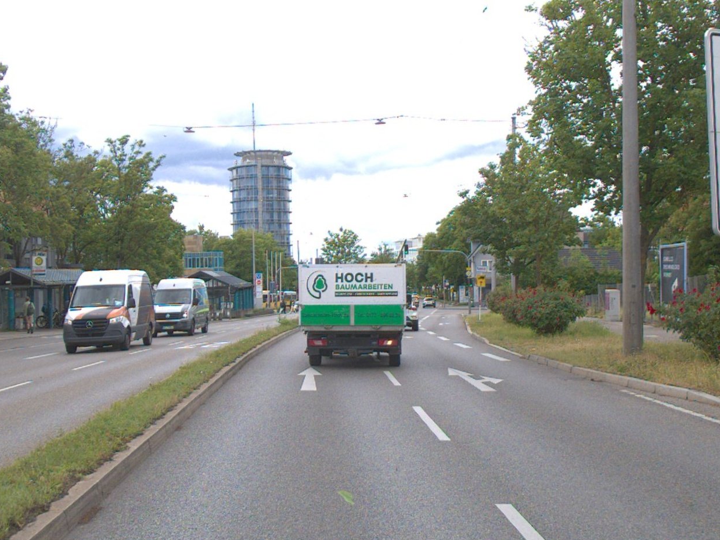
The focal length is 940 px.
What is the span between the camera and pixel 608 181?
20472 mm

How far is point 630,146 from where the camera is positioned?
63.9ft

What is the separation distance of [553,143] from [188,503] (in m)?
16.8

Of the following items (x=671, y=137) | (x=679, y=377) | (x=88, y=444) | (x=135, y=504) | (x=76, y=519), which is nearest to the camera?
(x=76, y=519)

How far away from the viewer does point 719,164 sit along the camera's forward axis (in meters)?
14.5

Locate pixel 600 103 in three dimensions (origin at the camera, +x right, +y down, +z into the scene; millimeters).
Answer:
(5132, -3389, 20368)

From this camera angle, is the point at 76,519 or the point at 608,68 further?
the point at 608,68

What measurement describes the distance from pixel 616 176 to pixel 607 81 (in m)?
2.49

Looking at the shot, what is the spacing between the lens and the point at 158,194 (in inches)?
2934

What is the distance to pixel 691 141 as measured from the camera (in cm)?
2028

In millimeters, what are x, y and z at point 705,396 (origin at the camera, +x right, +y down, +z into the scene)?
(4820, 1685, 13286)

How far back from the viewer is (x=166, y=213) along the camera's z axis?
72610 mm

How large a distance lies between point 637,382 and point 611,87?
323 inches

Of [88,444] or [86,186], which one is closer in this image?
[88,444]

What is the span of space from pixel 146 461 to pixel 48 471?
1.55m

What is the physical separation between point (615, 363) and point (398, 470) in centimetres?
1082

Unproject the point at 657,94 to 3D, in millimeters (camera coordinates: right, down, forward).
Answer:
(6169, -3461, 19772)

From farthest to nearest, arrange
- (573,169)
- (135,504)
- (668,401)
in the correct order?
1. (573,169)
2. (668,401)
3. (135,504)

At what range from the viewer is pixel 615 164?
67.6ft

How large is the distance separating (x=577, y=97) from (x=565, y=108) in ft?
1.32

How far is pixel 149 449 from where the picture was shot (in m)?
8.67

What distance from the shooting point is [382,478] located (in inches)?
306

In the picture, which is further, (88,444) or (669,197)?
(669,197)
